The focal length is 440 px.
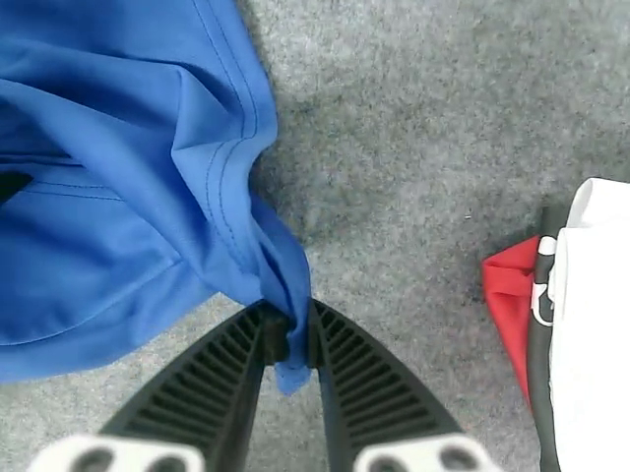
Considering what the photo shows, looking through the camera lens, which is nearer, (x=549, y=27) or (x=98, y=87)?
(x=98, y=87)

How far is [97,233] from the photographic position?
210mm

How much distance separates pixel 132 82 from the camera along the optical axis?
0.643ft

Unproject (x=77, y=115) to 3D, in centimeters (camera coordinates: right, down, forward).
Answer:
(-10.1, -4.9, 18.2)

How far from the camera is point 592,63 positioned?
23.9 cm

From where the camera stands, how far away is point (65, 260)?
0.210m

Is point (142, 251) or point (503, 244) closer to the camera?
point (142, 251)

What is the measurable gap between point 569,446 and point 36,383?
0.294 m

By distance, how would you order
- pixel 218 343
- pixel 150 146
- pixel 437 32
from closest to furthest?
pixel 218 343 < pixel 150 146 < pixel 437 32

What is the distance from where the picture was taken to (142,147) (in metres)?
0.185

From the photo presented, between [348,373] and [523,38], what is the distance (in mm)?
215

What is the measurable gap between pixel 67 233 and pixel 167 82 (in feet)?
0.280

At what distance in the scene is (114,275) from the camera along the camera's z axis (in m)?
0.212

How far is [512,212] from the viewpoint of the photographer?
24.9cm

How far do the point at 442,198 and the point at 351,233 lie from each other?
0.175 feet

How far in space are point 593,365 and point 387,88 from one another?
0.170m

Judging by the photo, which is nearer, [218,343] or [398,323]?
[218,343]

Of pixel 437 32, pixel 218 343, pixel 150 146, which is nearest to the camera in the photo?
pixel 218 343

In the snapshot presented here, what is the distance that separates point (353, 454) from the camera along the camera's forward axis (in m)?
0.078

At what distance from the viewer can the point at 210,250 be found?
190 mm

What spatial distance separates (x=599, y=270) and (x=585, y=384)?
5.7cm

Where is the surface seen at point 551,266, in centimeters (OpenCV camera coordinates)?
(11.5, 1.5, 22.4)

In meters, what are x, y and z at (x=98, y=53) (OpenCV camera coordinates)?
(-0.101, -0.082, 0.201)
